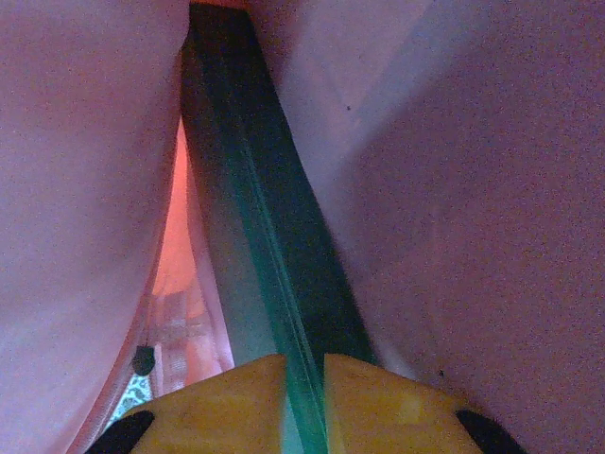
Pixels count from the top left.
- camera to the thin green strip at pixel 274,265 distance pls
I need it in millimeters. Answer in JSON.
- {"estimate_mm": 98}
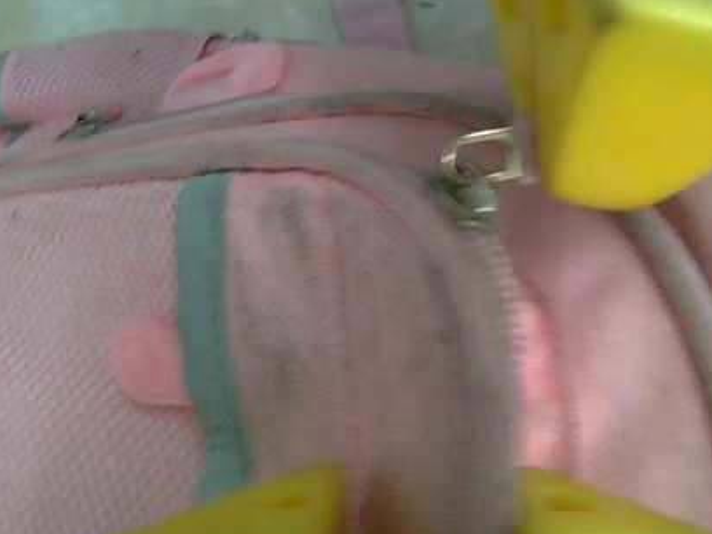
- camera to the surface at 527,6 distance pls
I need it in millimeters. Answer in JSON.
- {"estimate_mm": 89}
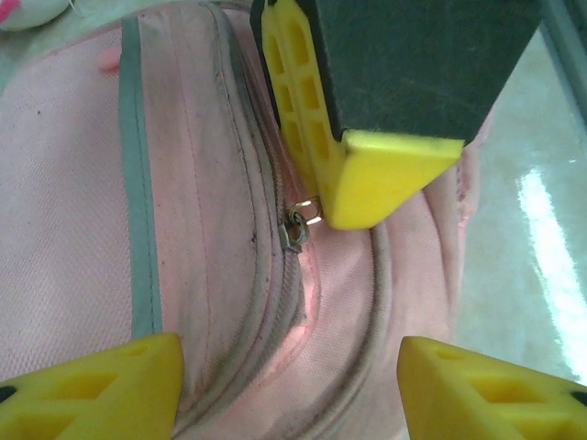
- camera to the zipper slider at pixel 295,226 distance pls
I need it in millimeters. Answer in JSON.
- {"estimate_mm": 112}
